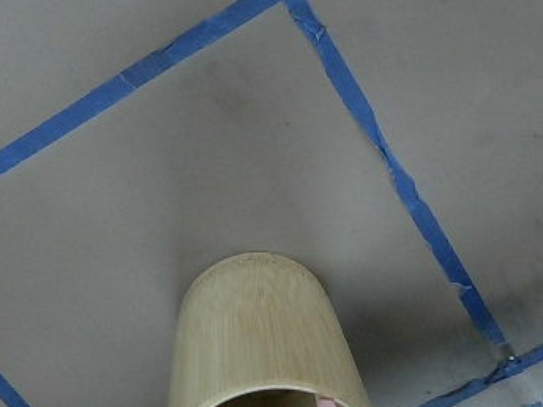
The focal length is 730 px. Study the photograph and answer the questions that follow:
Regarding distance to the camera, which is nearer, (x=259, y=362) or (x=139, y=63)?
(x=259, y=362)

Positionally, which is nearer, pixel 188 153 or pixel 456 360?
pixel 188 153

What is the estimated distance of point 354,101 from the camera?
33.8 centimetres

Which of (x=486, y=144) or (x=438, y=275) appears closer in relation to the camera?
(x=486, y=144)

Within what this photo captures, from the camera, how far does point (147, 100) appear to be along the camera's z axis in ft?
1.111

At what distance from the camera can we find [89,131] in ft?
1.129

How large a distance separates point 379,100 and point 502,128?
6.1 centimetres

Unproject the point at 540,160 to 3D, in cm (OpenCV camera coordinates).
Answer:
(13.1, -2.1, 34.9)

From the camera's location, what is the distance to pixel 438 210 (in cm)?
35.9

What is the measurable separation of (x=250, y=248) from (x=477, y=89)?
13.4 cm

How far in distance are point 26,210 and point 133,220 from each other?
5.2cm

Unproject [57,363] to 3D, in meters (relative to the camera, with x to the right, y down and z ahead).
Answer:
(-0.113, 0.085, 0.391)

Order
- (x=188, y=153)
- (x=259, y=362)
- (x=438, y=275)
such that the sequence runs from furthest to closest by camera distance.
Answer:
(x=438, y=275), (x=188, y=153), (x=259, y=362)

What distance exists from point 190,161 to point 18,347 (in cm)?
13.9

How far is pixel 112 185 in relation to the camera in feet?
1.161

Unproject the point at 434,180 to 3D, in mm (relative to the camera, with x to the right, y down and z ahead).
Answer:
(80, -11, 353)

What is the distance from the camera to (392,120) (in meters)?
0.342

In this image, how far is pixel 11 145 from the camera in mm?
347

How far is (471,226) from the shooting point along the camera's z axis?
0.362 metres

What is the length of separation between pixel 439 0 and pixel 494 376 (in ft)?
0.670

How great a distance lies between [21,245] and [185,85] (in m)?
0.116

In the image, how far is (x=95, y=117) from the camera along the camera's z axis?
0.342 metres

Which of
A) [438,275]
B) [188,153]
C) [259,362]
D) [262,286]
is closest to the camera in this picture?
[259,362]
